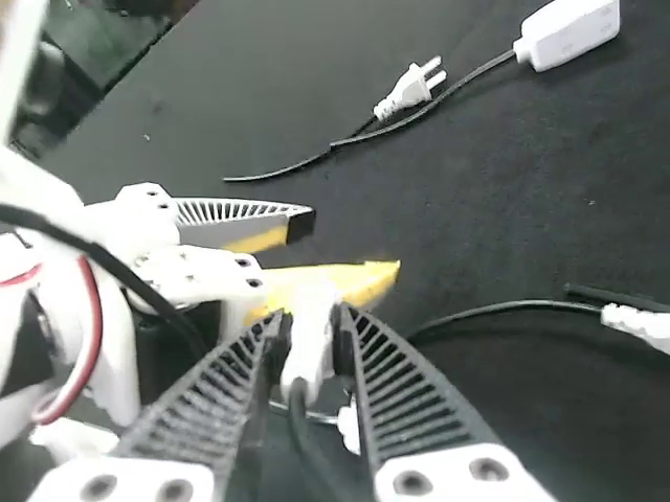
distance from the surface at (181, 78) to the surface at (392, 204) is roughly 297mm
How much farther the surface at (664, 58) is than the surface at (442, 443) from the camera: 162mm.
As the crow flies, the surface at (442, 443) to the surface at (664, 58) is 260mm.
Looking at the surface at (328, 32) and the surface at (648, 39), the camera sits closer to the surface at (648, 39).
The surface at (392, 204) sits 283mm from the camera.
